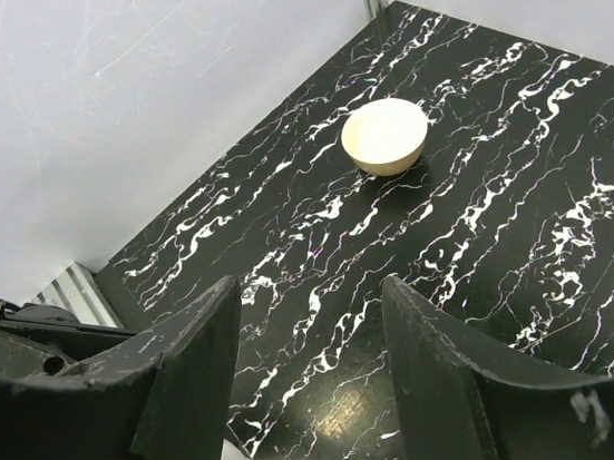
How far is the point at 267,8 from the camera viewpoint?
0.703 m

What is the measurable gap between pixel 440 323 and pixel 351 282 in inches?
18.12

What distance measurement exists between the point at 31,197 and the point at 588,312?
2.370 feet

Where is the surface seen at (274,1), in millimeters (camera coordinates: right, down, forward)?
(-53, -372, 704)

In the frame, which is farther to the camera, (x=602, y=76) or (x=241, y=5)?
(x=241, y=5)

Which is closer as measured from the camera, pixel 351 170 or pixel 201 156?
pixel 351 170

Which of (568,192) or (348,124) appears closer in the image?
(568,192)

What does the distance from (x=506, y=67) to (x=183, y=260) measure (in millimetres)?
571

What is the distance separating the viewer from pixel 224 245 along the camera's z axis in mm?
648

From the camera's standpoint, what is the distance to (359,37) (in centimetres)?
79.8

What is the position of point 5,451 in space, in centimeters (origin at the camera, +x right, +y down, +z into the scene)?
(-3.0, 2.2, 4.4)

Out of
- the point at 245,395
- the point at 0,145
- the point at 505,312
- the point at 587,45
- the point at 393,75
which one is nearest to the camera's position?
the point at 505,312

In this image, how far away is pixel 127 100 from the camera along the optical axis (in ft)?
2.086

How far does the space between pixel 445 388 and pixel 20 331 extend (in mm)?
188

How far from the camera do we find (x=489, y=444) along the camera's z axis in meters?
0.060

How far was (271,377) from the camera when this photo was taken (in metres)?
0.526

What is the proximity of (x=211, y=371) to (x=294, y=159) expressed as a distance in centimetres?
60.0

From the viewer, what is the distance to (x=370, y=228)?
0.586 m

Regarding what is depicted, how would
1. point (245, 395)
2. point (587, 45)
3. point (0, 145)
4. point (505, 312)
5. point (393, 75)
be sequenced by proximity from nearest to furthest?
point (505, 312) < point (245, 395) < point (0, 145) < point (587, 45) < point (393, 75)

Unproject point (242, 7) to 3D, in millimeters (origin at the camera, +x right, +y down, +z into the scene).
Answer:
(-100, -346, 673)

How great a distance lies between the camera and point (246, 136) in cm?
75.3

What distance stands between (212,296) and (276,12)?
27.87 inches

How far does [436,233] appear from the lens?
55.4 cm
